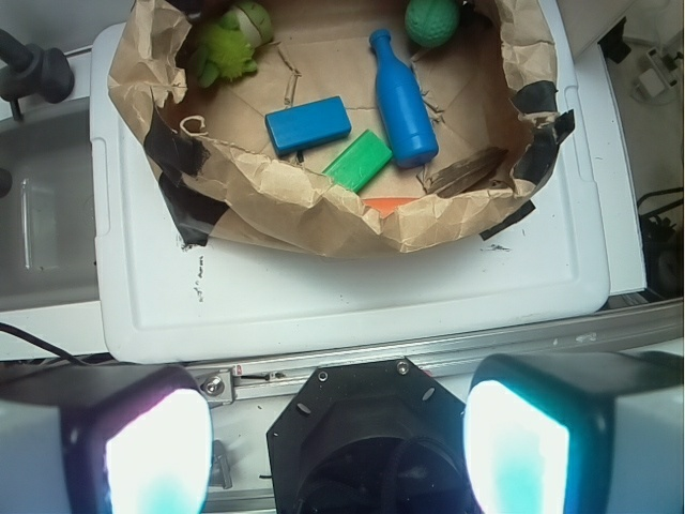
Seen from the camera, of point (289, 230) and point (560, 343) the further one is point (560, 343).
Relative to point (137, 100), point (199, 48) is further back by 7.2 centimeters.
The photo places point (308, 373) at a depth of 26.6 centimeters.
